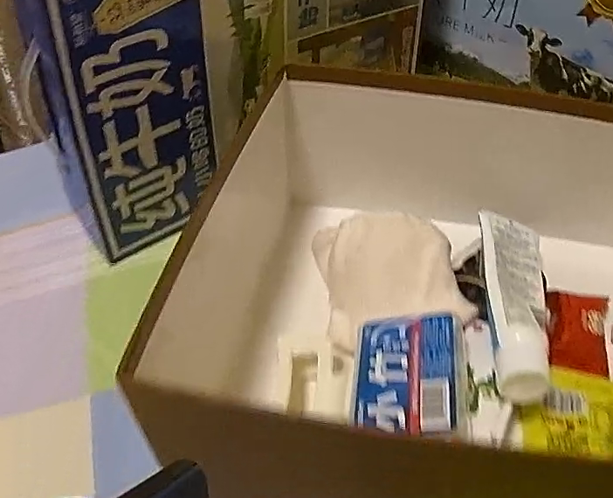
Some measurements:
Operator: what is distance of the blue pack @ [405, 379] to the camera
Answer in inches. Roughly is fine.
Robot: roughly 12 inches
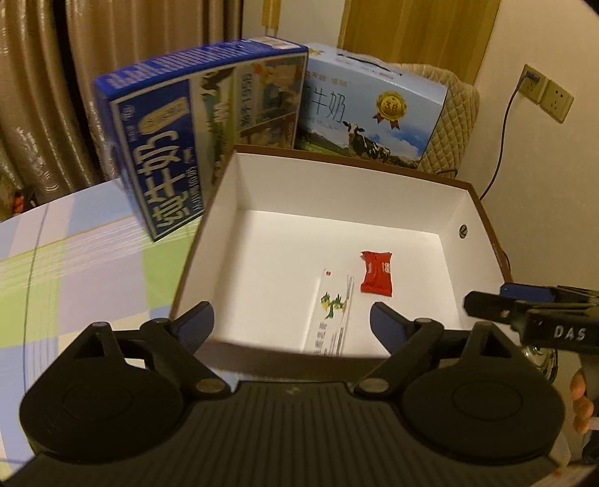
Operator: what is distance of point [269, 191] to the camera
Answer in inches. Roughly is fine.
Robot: roughly 15 inches
